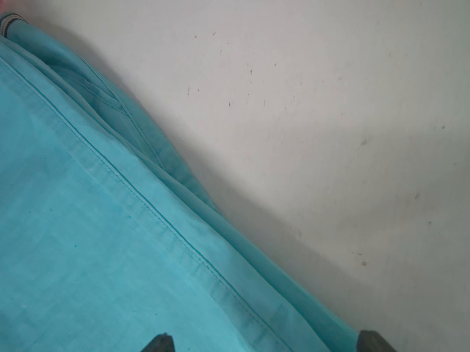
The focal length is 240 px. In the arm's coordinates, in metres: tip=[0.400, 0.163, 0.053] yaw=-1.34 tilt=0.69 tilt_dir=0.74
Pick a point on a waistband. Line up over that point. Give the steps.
Waistband: at (7, 21)
Spot straight below the gripper: (283, 307)
Gap right in the picture ≈ -0.226 m
Gap up in the picture ≈ 0.204 m
Picture right, in the arm's axes = (cos(yaw), sin(yaw)) = (cos(-1.34), sin(-1.34)) = (0.229, -0.973)
Picture up, in the arm's axes = (-sin(yaw), cos(yaw)) = (0.973, 0.229)
Move = gap right × picture right + gap up × picture up = -0.226 × (0.229, -0.973) + 0.204 × (0.973, 0.229) = (0.147, 0.267) m
Target = tip + move = (0.400, 0.163) + (0.147, 0.267) = (0.547, 0.430) m
Distance to move = √(0.147² + 0.267²) = 0.305 m
Already lined up (within 0.02 m)? 0.305 ≥ 0.02, so no
